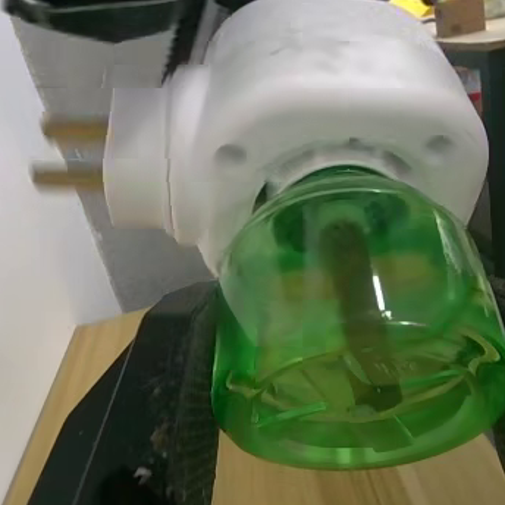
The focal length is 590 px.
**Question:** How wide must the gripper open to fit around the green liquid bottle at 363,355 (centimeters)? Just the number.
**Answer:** 3.7

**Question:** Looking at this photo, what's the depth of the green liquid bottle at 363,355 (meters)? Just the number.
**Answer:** 0.071

